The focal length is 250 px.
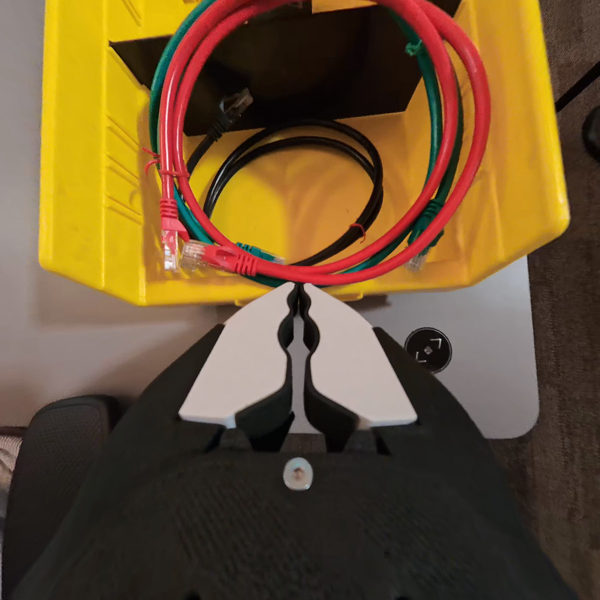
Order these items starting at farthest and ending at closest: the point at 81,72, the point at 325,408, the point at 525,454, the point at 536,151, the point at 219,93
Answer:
the point at 525,454 > the point at 219,93 > the point at 81,72 > the point at 536,151 > the point at 325,408

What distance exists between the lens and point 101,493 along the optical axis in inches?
1.98

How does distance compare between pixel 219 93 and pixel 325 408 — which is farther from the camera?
pixel 219 93

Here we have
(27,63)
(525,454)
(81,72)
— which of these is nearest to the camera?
(81,72)

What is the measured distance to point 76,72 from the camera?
0.415 ft

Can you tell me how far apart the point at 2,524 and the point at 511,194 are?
1.326 ft

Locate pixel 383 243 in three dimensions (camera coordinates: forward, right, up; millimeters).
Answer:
(131, 44, 30)

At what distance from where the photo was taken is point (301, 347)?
7.81 inches

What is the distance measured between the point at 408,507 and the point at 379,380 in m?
0.03

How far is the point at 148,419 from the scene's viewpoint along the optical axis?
0.06 meters

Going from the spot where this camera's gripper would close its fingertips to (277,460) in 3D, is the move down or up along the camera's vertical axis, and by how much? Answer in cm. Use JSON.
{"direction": "down", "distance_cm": 4.1}

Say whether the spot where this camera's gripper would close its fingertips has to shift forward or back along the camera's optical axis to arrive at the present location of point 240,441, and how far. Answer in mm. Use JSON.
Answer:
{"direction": "back", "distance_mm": 87}

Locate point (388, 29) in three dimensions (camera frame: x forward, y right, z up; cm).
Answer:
(14.3, 5.0, 15.4)

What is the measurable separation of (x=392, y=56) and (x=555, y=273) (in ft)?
3.59

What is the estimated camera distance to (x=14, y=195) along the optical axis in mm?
228

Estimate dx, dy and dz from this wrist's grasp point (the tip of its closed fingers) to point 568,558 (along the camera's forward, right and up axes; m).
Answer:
(0.656, 0.856, -0.831)

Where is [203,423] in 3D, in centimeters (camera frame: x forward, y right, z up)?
(6.3, -2.4, -3.1)

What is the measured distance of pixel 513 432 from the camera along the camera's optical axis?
182 mm

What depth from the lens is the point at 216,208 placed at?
209mm

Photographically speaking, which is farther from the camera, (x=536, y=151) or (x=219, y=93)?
(x=219, y=93)

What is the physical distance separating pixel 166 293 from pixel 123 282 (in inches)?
0.91

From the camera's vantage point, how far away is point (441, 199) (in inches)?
4.89

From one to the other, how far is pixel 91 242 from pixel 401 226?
0.520ft

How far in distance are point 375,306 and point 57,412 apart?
24.8 centimetres

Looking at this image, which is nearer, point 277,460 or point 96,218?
point 277,460

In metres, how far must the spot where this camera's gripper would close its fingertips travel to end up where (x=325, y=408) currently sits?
0.08

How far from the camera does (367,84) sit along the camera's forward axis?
17.7 centimetres
